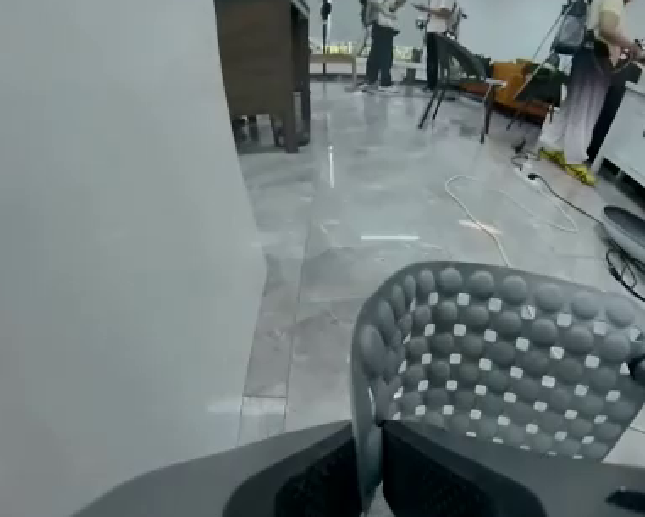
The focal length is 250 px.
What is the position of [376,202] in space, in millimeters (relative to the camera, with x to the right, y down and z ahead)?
(182, -196, 871)

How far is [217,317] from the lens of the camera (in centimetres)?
37.8

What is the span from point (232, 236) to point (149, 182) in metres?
0.221

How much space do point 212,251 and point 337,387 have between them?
30.6cm

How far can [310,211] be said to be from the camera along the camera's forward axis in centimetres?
85.1

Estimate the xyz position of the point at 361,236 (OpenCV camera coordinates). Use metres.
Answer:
(0.110, -0.065, 0.734)

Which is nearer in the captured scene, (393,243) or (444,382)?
(444,382)

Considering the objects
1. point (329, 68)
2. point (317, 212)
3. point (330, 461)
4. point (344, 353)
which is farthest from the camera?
point (329, 68)

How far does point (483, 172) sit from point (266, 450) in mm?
1385

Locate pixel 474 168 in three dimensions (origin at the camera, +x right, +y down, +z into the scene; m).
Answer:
(0.733, -0.471, 1.118)

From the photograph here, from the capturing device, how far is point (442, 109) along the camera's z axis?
7.400 feet

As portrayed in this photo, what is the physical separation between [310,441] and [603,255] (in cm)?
119.5

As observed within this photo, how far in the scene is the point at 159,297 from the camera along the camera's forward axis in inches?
9.95

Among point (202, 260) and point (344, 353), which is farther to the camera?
point (344, 353)

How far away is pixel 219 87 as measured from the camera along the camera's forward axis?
37.7 cm

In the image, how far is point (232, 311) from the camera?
432mm

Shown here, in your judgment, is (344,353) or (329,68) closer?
(344,353)

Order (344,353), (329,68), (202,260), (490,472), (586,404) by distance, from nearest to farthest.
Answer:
(490,472)
(586,404)
(202,260)
(344,353)
(329,68)

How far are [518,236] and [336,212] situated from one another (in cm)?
62.3

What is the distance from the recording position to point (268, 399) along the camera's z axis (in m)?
0.415

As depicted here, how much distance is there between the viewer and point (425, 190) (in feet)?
3.054

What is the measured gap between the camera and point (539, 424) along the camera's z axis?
123 millimetres

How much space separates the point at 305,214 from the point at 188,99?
1.827ft
